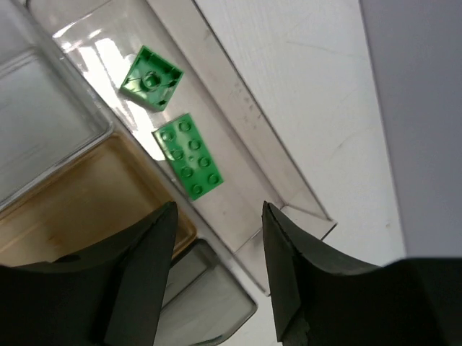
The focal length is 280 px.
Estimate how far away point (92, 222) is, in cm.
20.9
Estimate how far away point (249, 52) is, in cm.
24.1
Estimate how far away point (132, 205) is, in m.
0.219
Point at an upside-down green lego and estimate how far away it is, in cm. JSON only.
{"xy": [150, 78], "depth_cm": 19.2}
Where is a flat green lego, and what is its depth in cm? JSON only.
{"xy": [188, 156], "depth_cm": 22.0}
